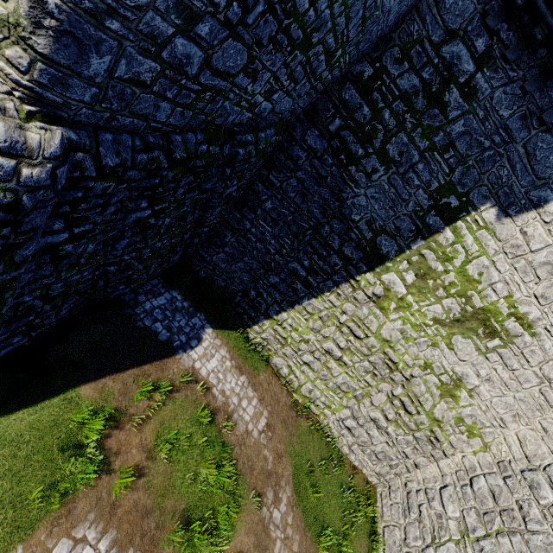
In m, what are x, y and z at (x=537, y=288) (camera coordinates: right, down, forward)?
(8.80, 0.39, 9.34)

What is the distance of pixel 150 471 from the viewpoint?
6.73 m

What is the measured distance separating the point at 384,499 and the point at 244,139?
16.0 meters

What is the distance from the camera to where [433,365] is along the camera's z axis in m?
11.3

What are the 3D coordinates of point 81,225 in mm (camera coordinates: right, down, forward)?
(-3328, -863, 4723)

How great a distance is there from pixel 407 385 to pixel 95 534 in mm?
10934

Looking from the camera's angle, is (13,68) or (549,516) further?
(549,516)

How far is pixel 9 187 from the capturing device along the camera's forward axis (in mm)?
2924

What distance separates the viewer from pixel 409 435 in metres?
12.0

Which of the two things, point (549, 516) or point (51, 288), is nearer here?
point (51, 288)

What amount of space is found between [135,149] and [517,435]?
16.1 metres

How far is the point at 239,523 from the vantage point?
756 centimetres

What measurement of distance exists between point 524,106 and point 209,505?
14.0 metres

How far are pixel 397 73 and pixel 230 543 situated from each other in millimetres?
14045

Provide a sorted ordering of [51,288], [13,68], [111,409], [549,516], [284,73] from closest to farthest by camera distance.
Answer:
[13,68], [51,288], [284,73], [111,409], [549,516]

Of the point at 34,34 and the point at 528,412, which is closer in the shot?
the point at 34,34

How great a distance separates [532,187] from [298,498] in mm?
12496

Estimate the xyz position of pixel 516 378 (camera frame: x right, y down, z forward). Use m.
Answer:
(9.15, 3.87, 10.55)

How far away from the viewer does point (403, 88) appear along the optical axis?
8484 mm

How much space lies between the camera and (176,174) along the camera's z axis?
5.79 metres

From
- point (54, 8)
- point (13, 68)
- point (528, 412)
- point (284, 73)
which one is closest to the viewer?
point (54, 8)

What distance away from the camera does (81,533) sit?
5.32 m

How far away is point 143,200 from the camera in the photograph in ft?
18.5
